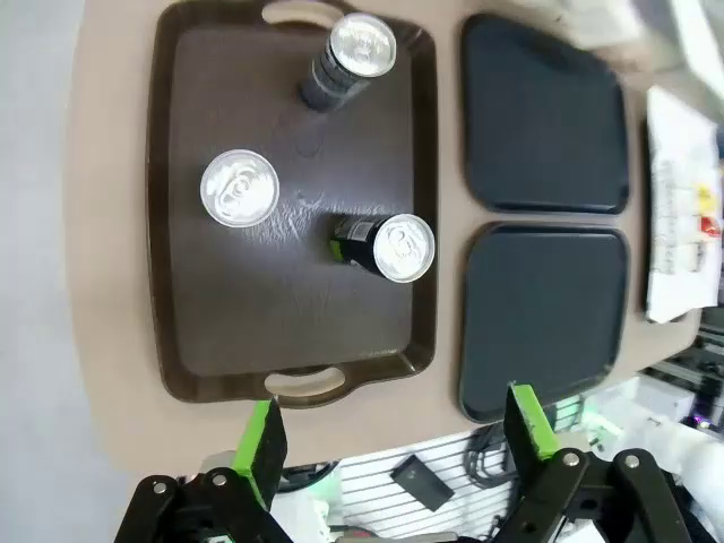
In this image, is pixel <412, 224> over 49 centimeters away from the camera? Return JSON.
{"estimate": false}
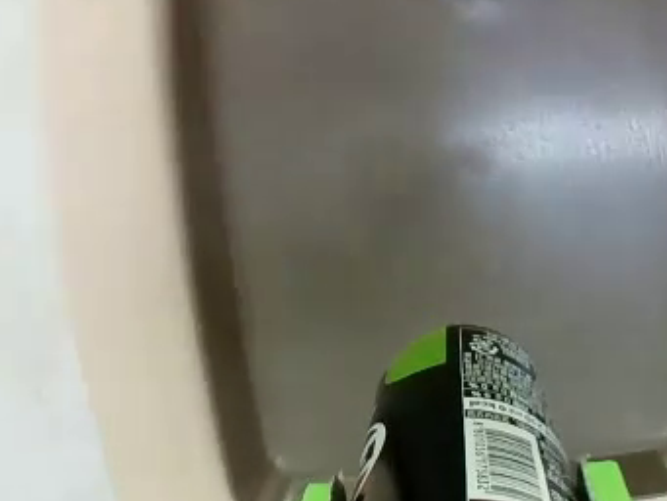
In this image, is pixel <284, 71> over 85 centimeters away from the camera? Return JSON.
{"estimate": false}
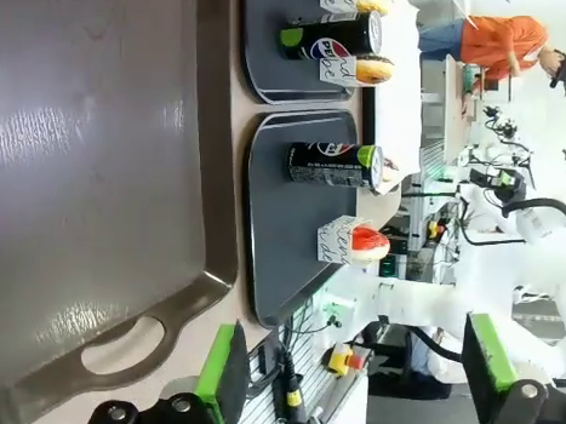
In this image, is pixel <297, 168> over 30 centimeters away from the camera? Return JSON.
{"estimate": true}
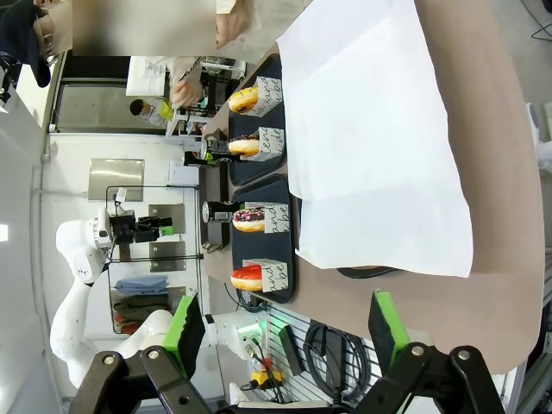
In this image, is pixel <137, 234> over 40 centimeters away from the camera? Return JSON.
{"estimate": true}
